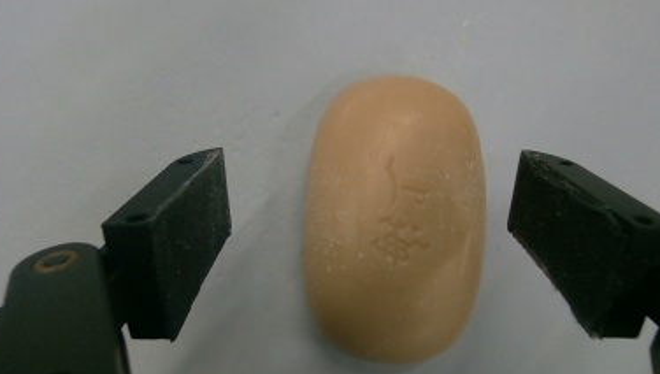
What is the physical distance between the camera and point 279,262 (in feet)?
0.449

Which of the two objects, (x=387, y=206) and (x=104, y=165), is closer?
(x=387, y=206)

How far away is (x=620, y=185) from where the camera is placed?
5.63 inches

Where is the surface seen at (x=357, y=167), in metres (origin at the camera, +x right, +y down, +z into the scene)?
(0.009, -0.006, 0.118)

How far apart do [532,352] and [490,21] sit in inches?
5.03

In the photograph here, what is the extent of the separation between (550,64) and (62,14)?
0.626ft

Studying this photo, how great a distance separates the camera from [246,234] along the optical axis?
0.453ft

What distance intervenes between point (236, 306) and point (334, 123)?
0.236 feet

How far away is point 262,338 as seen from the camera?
13.4 cm

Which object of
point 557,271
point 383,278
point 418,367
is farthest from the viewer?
point 418,367

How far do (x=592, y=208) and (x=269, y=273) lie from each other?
0.100m

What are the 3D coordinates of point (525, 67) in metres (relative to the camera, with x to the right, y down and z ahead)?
(0.078, -0.048, 0.148)

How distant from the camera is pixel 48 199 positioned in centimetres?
13.8

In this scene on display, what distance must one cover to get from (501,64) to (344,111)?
0.235ft

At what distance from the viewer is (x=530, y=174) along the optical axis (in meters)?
0.094

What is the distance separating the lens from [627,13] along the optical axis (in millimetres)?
152

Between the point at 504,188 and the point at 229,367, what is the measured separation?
0.118 metres

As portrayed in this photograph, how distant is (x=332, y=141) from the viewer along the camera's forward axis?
0.123m

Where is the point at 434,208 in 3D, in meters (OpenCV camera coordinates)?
(0.032, 0.006, 0.115)

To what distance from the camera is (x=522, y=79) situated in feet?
0.484

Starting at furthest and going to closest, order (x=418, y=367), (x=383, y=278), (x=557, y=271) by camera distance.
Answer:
(x=418, y=367) > (x=383, y=278) > (x=557, y=271)

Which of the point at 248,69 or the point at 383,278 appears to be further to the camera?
the point at 248,69

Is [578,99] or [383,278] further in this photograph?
[578,99]
